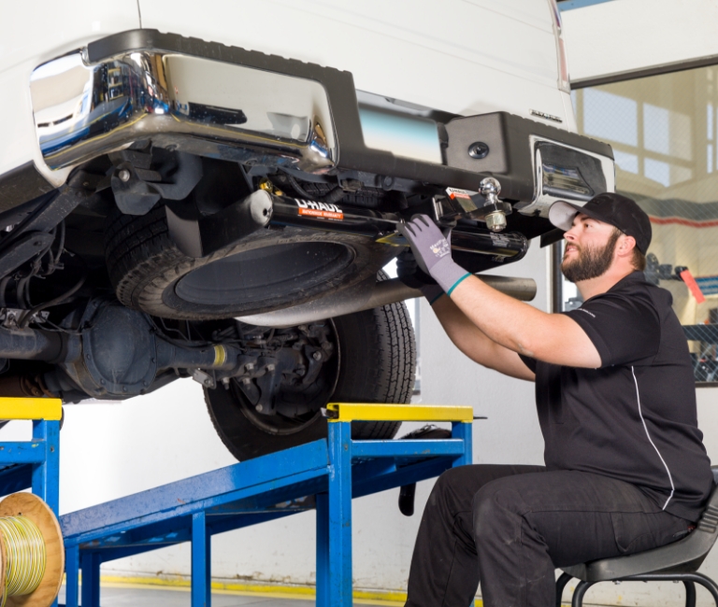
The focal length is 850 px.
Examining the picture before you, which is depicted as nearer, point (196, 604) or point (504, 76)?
point (504, 76)

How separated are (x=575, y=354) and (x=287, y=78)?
904mm

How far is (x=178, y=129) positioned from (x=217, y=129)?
3.0 inches

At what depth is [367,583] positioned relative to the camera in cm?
479

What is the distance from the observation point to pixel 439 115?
6.48ft

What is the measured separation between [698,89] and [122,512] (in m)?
3.61

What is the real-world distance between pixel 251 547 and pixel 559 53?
389 centimetres

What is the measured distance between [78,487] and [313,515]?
191 cm

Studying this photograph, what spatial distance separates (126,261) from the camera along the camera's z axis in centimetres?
214

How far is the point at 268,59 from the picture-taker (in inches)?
63.4

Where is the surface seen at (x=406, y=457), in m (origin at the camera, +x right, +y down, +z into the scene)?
(0.14, 0.46, 2.53)

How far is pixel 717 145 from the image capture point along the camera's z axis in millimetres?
4430

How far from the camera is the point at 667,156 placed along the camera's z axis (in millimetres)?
4559

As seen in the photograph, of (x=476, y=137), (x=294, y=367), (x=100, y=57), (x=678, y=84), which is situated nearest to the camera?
(x=100, y=57)

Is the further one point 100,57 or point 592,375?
point 592,375

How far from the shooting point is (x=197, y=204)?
78.0 inches

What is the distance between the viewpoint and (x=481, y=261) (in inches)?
99.7

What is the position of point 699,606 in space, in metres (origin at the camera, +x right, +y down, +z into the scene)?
(1.61, 1.43, 4.00)

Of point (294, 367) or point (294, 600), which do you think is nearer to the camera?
point (294, 367)

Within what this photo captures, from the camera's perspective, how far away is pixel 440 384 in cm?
479

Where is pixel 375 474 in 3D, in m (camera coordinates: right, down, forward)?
(0.05, 0.56, 2.77)

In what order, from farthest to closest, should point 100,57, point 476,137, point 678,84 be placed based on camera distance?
point 678,84, point 476,137, point 100,57

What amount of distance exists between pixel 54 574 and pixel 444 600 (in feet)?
3.23
